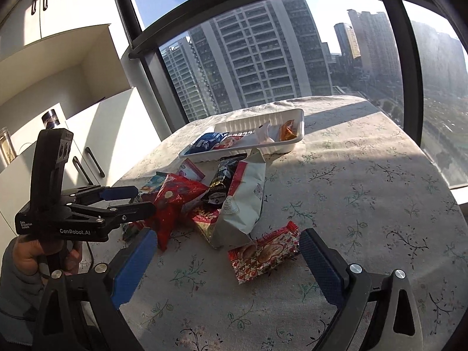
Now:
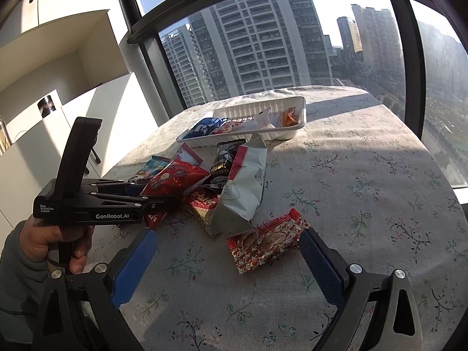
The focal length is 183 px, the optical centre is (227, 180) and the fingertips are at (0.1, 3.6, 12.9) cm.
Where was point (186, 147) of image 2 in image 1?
[189, 162]
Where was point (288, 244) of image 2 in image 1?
[285, 255]
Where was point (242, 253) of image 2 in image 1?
[242, 264]
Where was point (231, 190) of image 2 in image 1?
[231, 205]
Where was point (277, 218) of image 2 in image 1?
[275, 231]
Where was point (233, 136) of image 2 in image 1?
[234, 151]
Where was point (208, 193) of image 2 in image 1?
[209, 208]
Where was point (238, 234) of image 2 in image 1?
[238, 246]
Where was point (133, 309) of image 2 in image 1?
[138, 317]
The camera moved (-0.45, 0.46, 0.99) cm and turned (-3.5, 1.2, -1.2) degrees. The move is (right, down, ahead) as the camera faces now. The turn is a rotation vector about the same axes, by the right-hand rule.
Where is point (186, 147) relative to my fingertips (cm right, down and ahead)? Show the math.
In image 1: (189, 162)
Lens distortion: small
With the camera's turn undone = (189, 162) rotated by (3.5, -1.2, 1.2) degrees = (185, 150)
Disparity in y = 150 − 147 = 3 px, too small to triangulate
Depth ≈ 31.9 cm
Right of the camera ≈ -7.2 cm
Down from the camera ≈ -5.9 cm
From the fingertips = (right, down, depth) − fingertips = (-7.2, -5.9, 31.9) − (0.1, 3.6, 12.9) = (-7.3, -9.5, 19.0) cm
If I closed now, would that point be between the fingertips? no
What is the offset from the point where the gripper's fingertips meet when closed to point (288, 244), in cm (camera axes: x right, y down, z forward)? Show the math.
In image 1: (285, 255)
Lens distortion: significant, but it mostly cancels in the depth
With the camera's turn undone = (285, 255) rotated by (3.5, -1.2, 1.2) degrees = (278, 243)
Disparity in x = 278 − 288 = -10 px
Pixels from centre = 278 − 227 = 51 px
Depth = (focal length × move right − pixels from centre × move ahead) ÷ disparity = (183 × (-0.45) − 51 × 0.99) ÷ (-10) = (-82.35 − 50.49) ÷ (-10) = -132.84 ÷ (-10) = 13.3 cm
Right of the camera ≈ 4.8 cm
Down from the camera ≈ 5.1 cm
From the fingertips = (right, down, depth) − fingertips = (4.8, 5.1, 13.3) − (0.1, 3.6, 12.9) = (4.7, 1.5, 0.4) cm
If I closed now, would that point be between the fingertips? maybe
